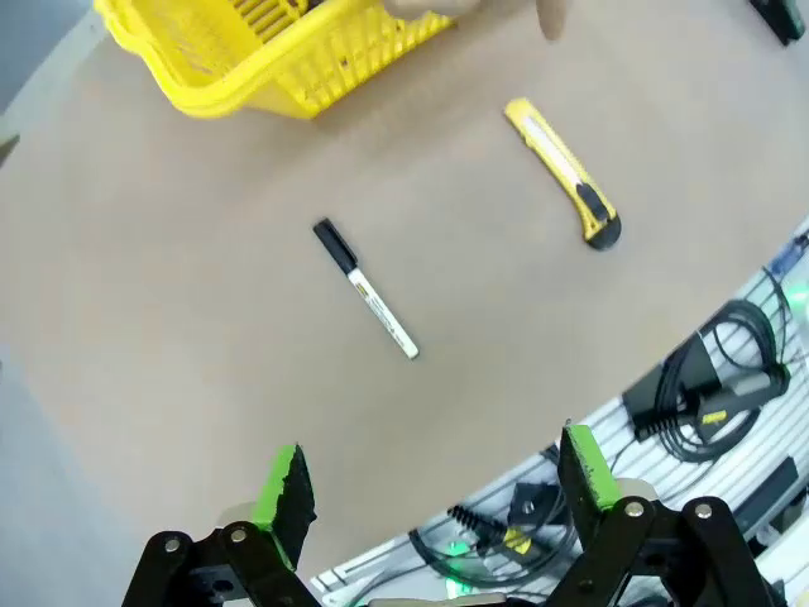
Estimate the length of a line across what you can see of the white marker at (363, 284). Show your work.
Actual span ≈ 13.9 cm
Edge pixels: (318, 221), (415, 357)
Apparent span = √((415 - 318)² + (357 - 221)²) = 167 px
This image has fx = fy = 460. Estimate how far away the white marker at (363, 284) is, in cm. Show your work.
Distance from the camera = focal length · actual span / apparent span = 460 · 13.9 / 167 = 38.3 cm
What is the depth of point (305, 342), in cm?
39.2
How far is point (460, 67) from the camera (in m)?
0.352
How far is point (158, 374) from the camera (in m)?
0.402
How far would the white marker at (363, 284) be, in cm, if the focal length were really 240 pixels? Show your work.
Distance from the camera = focal length · actual span / apparent span = 240 · 13.9 / 167 = 20.0 cm
